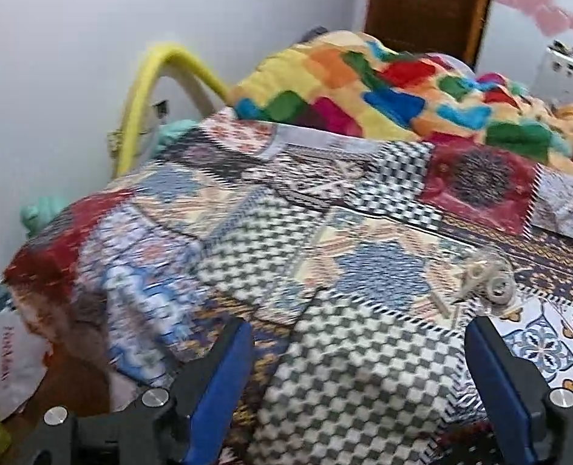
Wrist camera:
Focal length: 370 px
additional distance the trash at pixel (482,284) beyond the bed at pixel (359,382) - 6.9 cm
which nearer the multicoloured blanket at pixel (408,91) vs the patchwork bedspread at pixel (263,262) - the patchwork bedspread
viewer distance to the spot at pixel (124,88) - 120.3 cm
which nearer the spot at pixel (453,85) vs the spot at pixel (353,208) - the spot at pixel (353,208)
3D dist the trash at pixel (482,284) to the patchwork bedspread at pixel (263,262) - 30.2 cm
the spot at pixel (284,30) farther than the spot at pixel (337,194) by - 129.8 cm
farther from lens, the spot at pixel (446,74) or the spot at pixel (179,358) - the spot at pixel (446,74)
the multicoloured blanket at pixel (408,91) distance from the bed at pixel (359,382) - 77.1 cm
